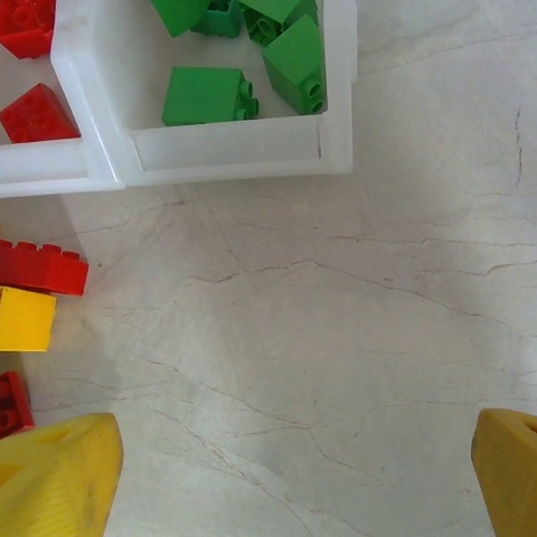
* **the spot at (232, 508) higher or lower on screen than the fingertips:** Lower.
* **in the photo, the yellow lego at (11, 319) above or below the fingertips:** Above.
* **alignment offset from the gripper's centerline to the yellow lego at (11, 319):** Left by 14.4 centimetres, then down by 4.8 centimetres.
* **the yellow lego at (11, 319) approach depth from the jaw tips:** 12.0 centimetres.
